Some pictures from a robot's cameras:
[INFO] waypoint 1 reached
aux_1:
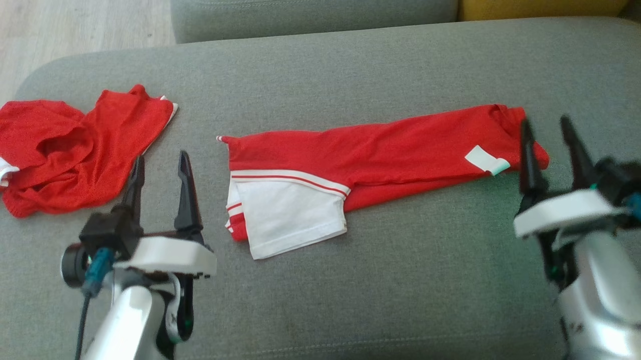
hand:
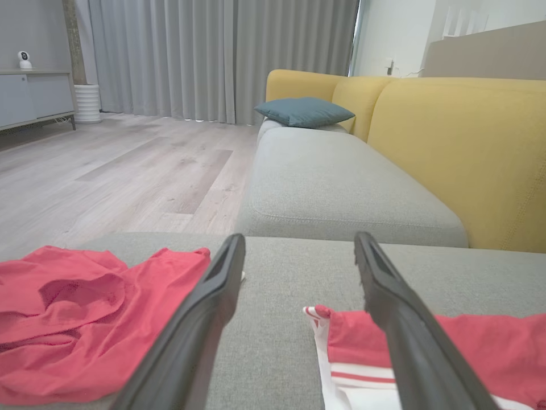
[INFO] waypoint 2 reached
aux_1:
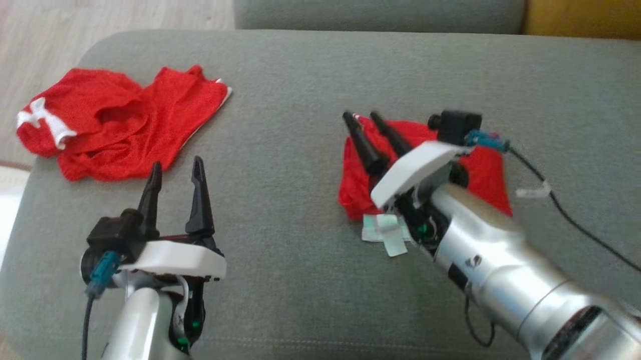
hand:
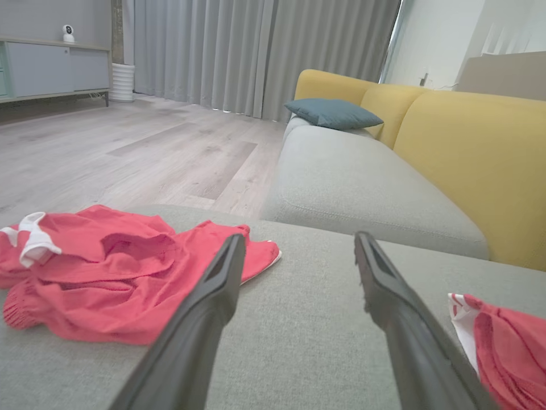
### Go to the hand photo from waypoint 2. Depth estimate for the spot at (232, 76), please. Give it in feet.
11.7 feet, roughly.

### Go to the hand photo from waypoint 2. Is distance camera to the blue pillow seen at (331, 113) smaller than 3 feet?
Nope

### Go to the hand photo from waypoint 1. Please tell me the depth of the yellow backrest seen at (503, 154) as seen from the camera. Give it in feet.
Close to 1.9 feet.

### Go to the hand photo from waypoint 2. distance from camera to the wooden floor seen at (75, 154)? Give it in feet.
It's about 5.2 feet away.

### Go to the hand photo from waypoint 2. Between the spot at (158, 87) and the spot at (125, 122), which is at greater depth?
The more distant is the spot at (158, 87).

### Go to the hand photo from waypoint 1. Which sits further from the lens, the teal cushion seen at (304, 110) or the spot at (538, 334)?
Farther: the teal cushion seen at (304, 110)

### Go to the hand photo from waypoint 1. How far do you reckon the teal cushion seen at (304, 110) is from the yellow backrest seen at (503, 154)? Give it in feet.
I'd say 4.0 feet.

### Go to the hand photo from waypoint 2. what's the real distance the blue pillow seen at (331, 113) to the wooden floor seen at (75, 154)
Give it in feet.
Close to 4.7 feet.

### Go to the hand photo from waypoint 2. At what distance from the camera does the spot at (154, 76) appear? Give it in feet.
Looks like 12.0 feet.

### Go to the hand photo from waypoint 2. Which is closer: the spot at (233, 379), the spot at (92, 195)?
That's the spot at (233, 379).

